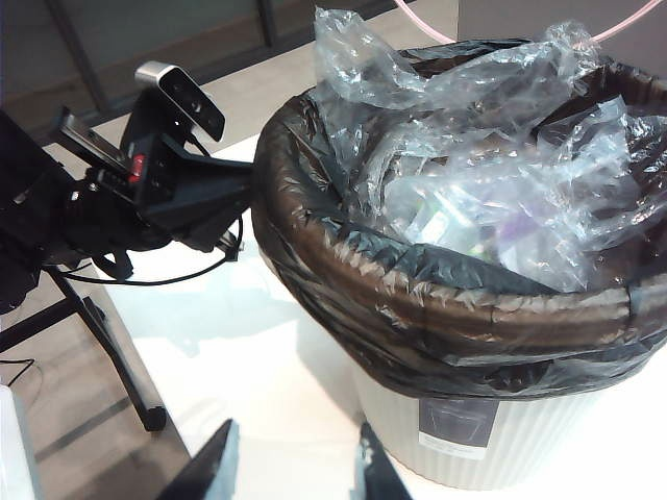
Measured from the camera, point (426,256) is 20.8 cm away.
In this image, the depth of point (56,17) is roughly 224.8 cm.
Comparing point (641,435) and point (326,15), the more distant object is point (641,435).
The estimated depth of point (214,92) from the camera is 269.8 cm.
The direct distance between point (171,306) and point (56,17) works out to 236.2 cm.
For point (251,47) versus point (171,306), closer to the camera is point (171,306).
